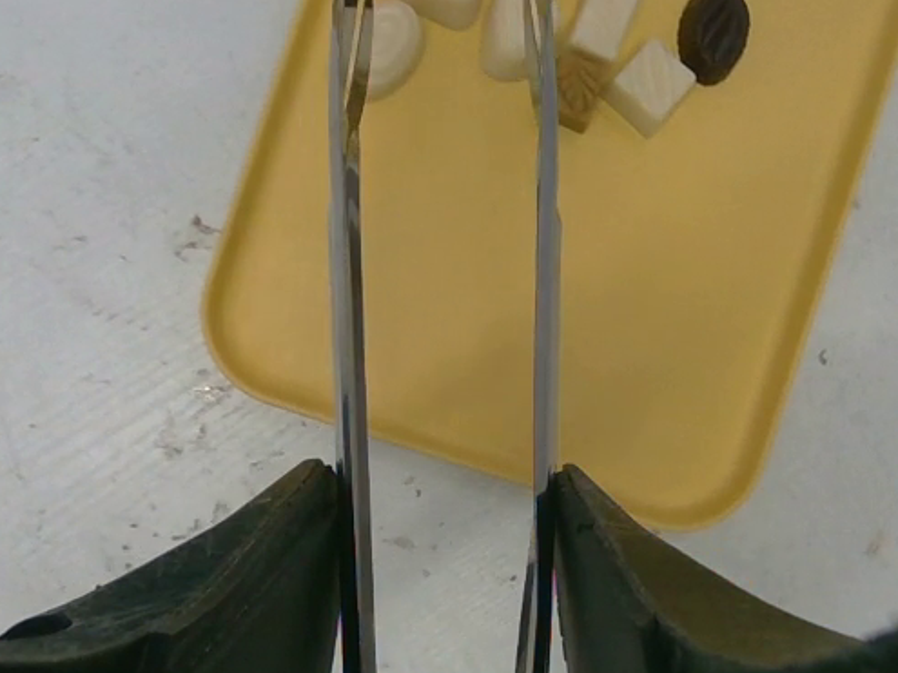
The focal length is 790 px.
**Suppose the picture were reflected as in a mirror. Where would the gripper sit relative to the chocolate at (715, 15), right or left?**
right

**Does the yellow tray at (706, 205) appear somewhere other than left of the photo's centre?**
yes

